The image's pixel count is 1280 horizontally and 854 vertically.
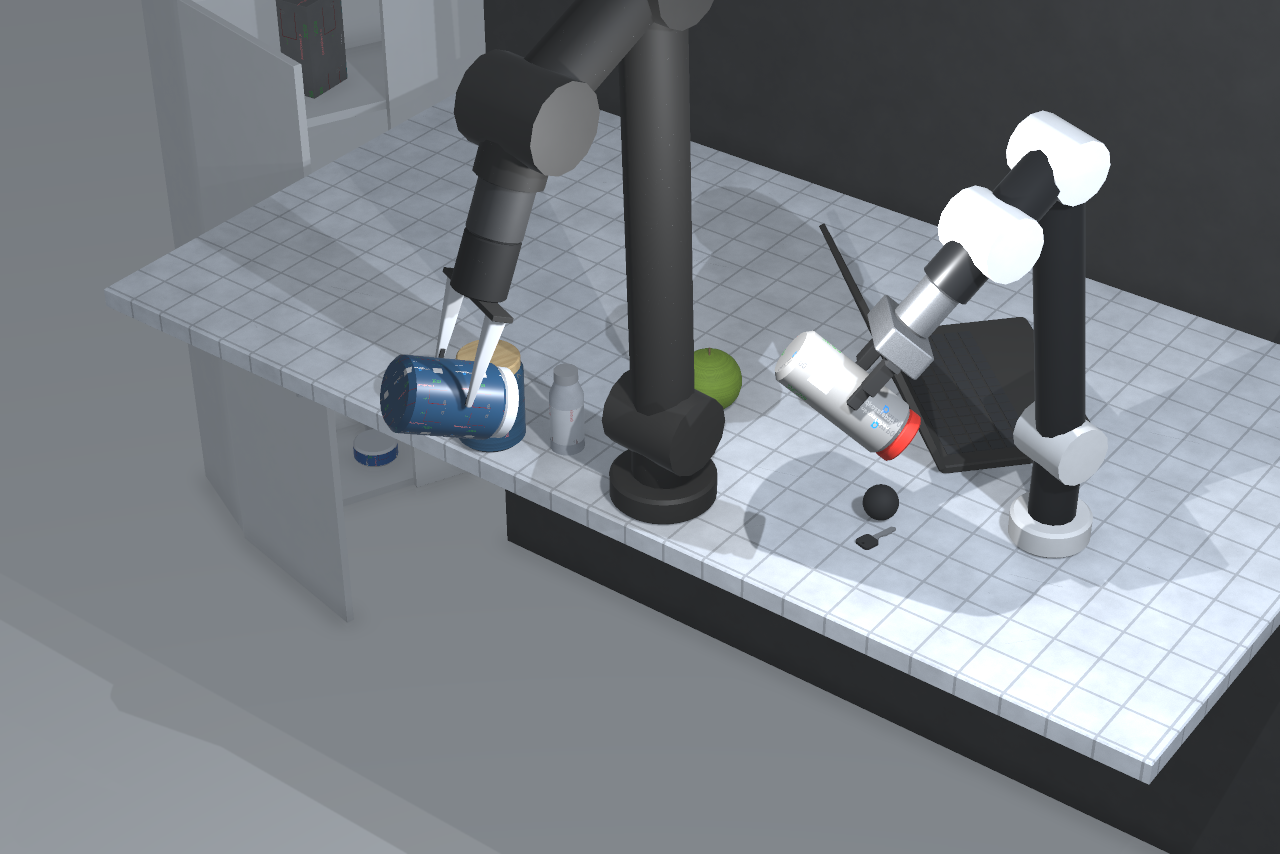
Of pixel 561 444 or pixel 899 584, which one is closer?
pixel 899 584

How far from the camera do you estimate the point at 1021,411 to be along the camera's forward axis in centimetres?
289.9

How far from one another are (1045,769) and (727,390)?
1.130 meters

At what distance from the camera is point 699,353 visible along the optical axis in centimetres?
289.5

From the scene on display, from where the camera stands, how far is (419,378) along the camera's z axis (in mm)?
2344

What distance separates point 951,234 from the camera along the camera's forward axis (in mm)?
2333

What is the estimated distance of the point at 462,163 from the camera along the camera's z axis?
136.25 inches

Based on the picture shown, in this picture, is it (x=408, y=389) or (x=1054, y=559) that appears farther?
(x=1054, y=559)

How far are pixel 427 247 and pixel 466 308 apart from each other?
17.5 centimetres

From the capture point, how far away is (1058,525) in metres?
2.669

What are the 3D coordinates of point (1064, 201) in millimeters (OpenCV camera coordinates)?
(434, -231, 2374)

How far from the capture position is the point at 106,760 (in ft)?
12.401

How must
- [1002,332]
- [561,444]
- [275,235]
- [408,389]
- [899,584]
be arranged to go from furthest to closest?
[275,235], [1002,332], [561,444], [899,584], [408,389]

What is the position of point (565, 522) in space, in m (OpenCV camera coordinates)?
(-0.133, 0.170, 4.131)

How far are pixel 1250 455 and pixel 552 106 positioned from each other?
1082 mm

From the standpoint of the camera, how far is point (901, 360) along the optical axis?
7.635 ft

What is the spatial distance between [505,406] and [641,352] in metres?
0.275
